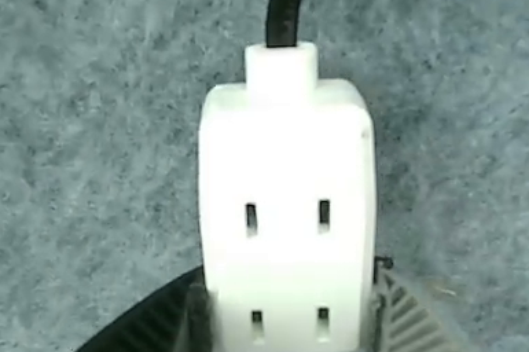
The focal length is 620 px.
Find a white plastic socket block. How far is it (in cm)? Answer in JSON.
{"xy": [286, 135], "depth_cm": 10.2}
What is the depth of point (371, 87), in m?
0.125
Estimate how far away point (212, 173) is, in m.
0.106
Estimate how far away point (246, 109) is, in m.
0.103
